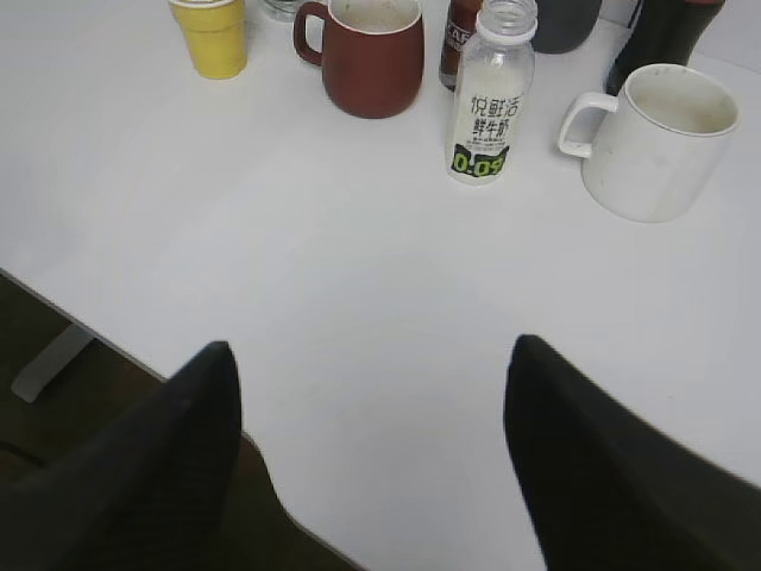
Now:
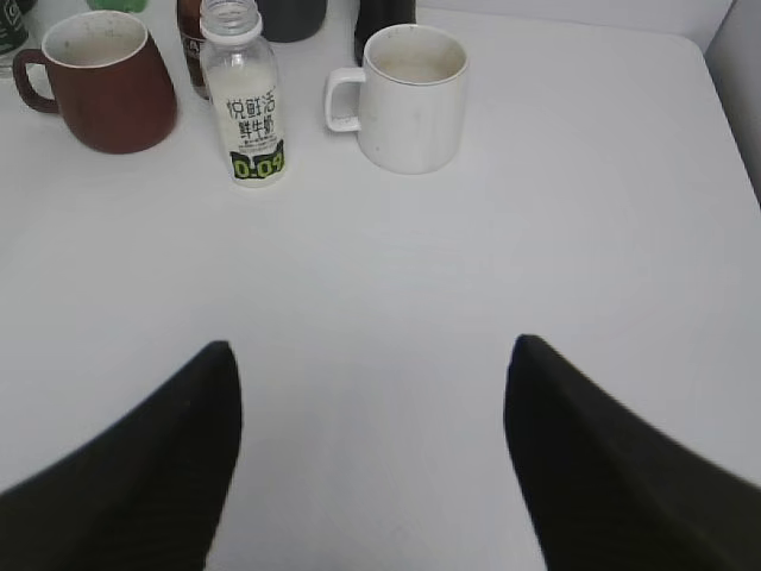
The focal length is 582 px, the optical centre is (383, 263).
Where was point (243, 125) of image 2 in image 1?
[479, 122]
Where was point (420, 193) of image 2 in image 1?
[631, 241]
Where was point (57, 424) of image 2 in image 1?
[234, 333]
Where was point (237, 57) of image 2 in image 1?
[498, 57]
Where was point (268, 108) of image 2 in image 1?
[508, 113]
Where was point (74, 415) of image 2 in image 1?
[249, 331]
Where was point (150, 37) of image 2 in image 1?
[421, 17]
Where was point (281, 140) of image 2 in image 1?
[507, 146]
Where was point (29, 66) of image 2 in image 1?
[309, 17]
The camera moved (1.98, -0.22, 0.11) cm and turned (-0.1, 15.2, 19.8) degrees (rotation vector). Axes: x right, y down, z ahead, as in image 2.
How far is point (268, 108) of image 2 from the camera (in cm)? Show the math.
Same point in image 1: (508, 113)
Lens distortion: small
With the camera's turn undone = (508, 113) rotated by (0.1, -15.2, -19.8) degrees = (297, 107)
Shift in x = 297 - 268 = 29 px
Pixels from centre = 297 - 383 = -86 px
Depth = (focal length * move right - pixels from centre * move ahead) / shift = (582 * 1.98 - (-86) * 0.11) / 29 = (1152.36 - (-9.46)) / 29 = 1161.82 / 29 = 40.1 cm
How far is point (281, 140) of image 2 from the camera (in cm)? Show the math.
Same point in image 1: (507, 146)
Lens distortion: small
With the camera's turn undone = (507, 146) rotated by (0.1, -15.2, -19.8) degrees = (307, 138)
Shift in x = 307 - 281 = 26 px
Pixels from centre = 307 - 383 = -76 px
Depth = (focal length * move right - pixels from centre * move ahead) / shift = (582 * 1.98 - (-76) * 0.11) / 26 = (1152.36 - (-8.36)) / 26 = 1160.72 / 26 = 44.6 cm
